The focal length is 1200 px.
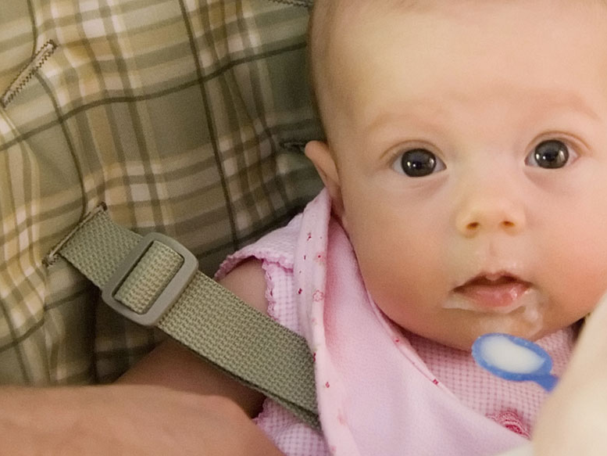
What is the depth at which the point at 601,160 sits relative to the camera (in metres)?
0.81

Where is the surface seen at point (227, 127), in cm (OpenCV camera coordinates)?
(-5, -7, 88)

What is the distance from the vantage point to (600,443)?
0.45 metres

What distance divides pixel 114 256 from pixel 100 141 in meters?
0.08

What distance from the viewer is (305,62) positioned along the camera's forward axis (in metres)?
0.89

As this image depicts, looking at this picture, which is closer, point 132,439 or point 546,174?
point 132,439

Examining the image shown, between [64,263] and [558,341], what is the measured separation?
1.17ft

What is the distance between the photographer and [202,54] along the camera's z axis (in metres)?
0.84

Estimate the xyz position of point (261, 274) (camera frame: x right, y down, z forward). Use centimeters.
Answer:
(-3, 3, 90)

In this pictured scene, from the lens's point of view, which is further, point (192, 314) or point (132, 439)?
point (192, 314)

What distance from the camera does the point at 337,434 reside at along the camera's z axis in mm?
814

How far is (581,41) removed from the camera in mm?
793

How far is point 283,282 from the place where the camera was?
890 mm

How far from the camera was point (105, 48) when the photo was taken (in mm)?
806

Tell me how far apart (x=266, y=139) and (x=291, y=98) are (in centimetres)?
4

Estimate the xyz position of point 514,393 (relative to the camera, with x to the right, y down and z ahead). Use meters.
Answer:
(0.15, 0.12, 0.84)

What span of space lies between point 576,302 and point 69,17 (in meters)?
0.39

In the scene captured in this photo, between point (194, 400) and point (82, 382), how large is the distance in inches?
8.0

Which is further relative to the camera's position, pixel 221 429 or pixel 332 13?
pixel 332 13

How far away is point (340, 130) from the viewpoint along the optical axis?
850 mm
